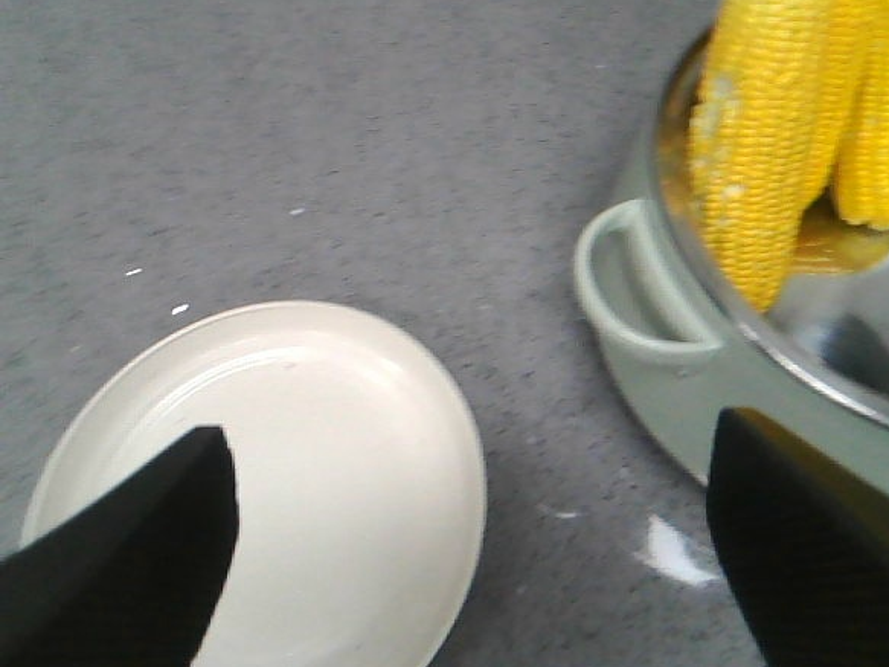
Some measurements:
How far must the arm move sideways so the gripper is aligned with the white plate (meters)? Digits only. Positive means right.
-0.054
How far ahead along the tool axis is the white plate from the TCP (meters)? Digits only.
0.216
